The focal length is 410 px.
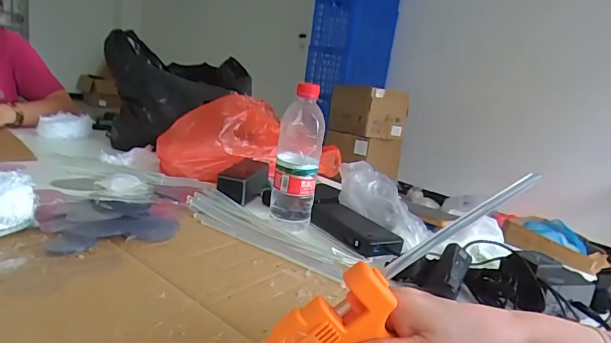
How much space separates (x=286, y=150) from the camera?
612 mm

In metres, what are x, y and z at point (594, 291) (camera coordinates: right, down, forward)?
(0.334, 0.139, 0.479)

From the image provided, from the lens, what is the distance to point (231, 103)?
0.87 m

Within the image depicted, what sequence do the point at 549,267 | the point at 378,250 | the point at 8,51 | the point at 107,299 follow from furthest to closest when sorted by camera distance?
the point at 8,51 → the point at 378,250 → the point at 549,267 → the point at 107,299

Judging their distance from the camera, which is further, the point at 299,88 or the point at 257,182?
the point at 257,182

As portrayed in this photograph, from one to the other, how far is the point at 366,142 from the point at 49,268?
2507 mm

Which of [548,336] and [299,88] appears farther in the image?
[299,88]

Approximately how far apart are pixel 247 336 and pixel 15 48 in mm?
1222

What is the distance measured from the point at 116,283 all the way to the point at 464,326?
328 millimetres

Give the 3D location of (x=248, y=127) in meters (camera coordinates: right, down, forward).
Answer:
(-0.115, -0.089, 0.835)

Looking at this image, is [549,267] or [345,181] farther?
[345,181]

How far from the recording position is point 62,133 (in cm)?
101.1

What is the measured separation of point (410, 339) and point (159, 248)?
343 millimetres

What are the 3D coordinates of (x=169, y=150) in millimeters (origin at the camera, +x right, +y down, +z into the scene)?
(-266, -41, 808)

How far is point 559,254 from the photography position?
2.42 m

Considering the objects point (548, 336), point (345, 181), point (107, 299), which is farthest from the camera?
point (345, 181)

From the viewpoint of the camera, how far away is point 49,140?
1004 mm

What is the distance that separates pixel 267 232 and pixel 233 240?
0.05 m

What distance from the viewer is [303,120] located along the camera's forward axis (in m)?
0.59

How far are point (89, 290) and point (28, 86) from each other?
1.09 meters

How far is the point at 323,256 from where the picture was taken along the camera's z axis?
0.52 metres

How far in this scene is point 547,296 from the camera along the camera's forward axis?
45.9 centimetres

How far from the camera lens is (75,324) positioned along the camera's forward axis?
1.136 ft
